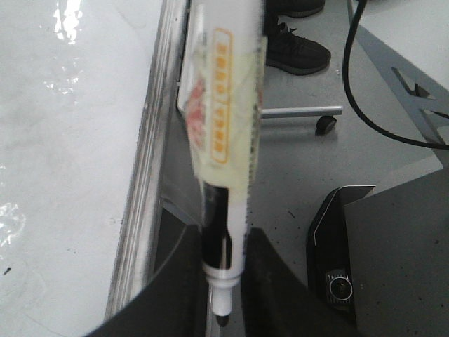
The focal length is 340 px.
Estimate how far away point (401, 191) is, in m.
0.586
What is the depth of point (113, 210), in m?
0.222
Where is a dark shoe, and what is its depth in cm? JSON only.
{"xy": [295, 45], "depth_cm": 120.8}
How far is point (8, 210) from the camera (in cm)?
19.5
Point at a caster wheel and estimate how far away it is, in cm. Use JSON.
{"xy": [323, 126], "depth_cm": 110.6}
